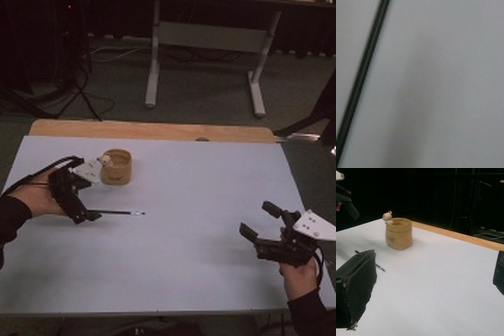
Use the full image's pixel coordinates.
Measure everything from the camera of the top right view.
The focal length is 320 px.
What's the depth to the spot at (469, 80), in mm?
about 194 millimetres

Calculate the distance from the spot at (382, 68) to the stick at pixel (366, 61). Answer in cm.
about 1 centimetre

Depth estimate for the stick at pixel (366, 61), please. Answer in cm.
about 19 centimetres

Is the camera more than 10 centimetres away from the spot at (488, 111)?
yes

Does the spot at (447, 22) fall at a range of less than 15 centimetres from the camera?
no

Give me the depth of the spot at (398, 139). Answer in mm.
about 186 millimetres

